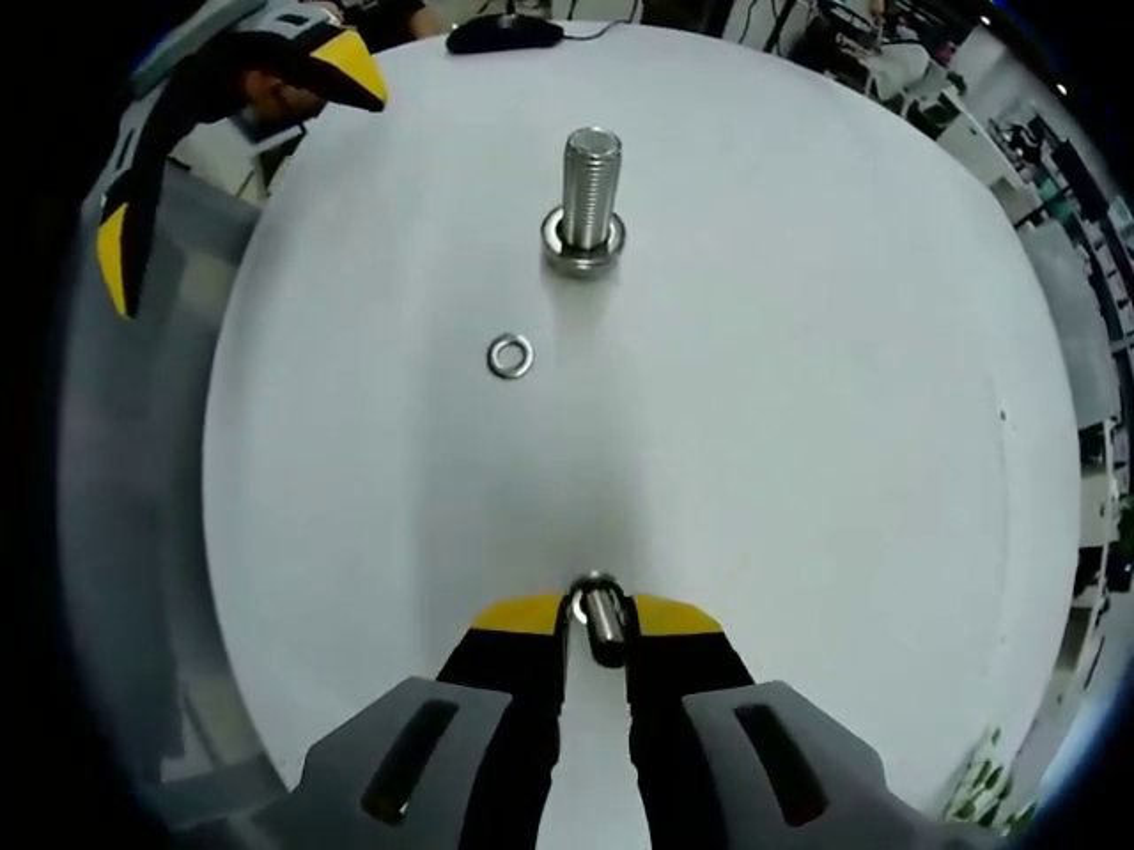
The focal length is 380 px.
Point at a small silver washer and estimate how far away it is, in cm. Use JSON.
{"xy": [509, 340], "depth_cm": 15.1}
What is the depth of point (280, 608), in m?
0.126
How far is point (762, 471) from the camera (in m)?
0.147
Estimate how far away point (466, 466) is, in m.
0.142
